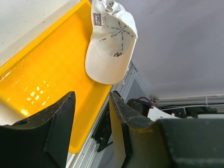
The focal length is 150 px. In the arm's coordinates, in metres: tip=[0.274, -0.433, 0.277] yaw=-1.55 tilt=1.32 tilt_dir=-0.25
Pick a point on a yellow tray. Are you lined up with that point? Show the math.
Yellow tray: at (49, 69)
Spot straight below the gripper: (17, 110)
Gap right in the picture ≈ 0.082 m
Gap up in the picture ≈ 0.117 m
Picture right, in the arm's axes = (cos(yaw), sin(yaw)) = (cos(-1.55), sin(-1.55)) = (0.021, -1.000)
Picture up, in the arm's axes = (-sin(yaw), cos(yaw)) = (1.000, 0.021)
Move = gap right · picture right + gap up · picture up = 0.082 · (0.021, -1.000) + 0.117 · (1.000, 0.021) = (0.119, -0.080) m
Goal = tip + move = (0.274, -0.433) + (0.119, -0.080) = (0.393, -0.513) m
Length of the move = √(0.119² + (-0.080)²) = 0.143 m
Lined up (within 0.02 m)? 0.143 ≥ 0.02, so no
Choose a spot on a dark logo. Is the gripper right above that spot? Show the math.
Dark logo: at (118, 54)
Spot straight below the gripper: (17, 110)
Gap right in the picture ≈ 0.282 m
Gap up in the picture ≈ 0.207 m
Picture right, in the arm's axes = (cos(yaw), sin(yaw)) = (cos(-1.55), sin(-1.55)) = (0.021, -1.000)
Picture up, in the arm's axes = (-sin(yaw), cos(yaw)) = (1.000, 0.021)
Move = gap right · picture right + gap up · picture up = 0.282 · (0.021, -1.000) + 0.207 · (1.000, 0.021) = (0.213, -0.278) m
Goal = tip + move = (0.274, -0.433) + (0.213, -0.278) = (0.487, -0.711) m
Length of the move = √(0.213² + (-0.278)²) = 0.350 m
Lined up (within 0.02 m)? 0.350 ≥ 0.02, so no
